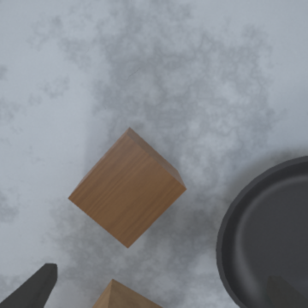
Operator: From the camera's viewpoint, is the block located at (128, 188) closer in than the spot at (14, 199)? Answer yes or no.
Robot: Yes.
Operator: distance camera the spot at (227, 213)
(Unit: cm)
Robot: It's 15 centimetres away.
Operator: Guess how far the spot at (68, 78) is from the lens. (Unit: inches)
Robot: Estimated at 6 inches.
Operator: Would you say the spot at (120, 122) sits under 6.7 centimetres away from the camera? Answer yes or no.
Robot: No.
